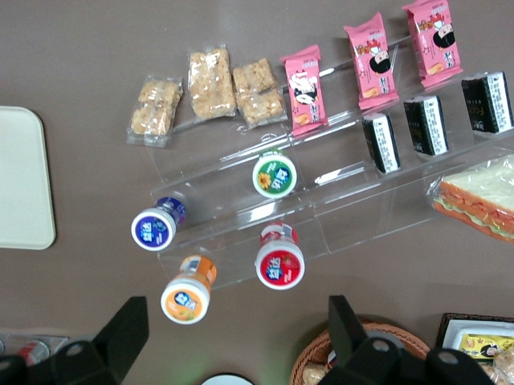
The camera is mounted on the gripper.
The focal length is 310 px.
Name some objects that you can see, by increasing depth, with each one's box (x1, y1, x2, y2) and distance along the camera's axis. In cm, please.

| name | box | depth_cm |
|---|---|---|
| wrapped sandwich | [428, 155, 514, 243] | 34.0 |
| orange labeled bottle | [161, 255, 217, 325] | 35.9 |
| blue labeled bottle | [131, 197, 186, 251] | 40.5 |
| pink snack package | [402, 0, 463, 87] | 43.2 |
| pink snack package | [344, 13, 399, 109] | 44.3 |
| pink snack package | [280, 45, 328, 136] | 45.0 |
| clear plastic stepped rack | [149, 38, 514, 288] | 56.2 |
| white tray | [0, 106, 55, 249] | 58.4 |
| yellow snack package | [459, 334, 514, 361] | 59.8 |
| brown wicker basket | [290, 320, 430, 385] | 60.0 |

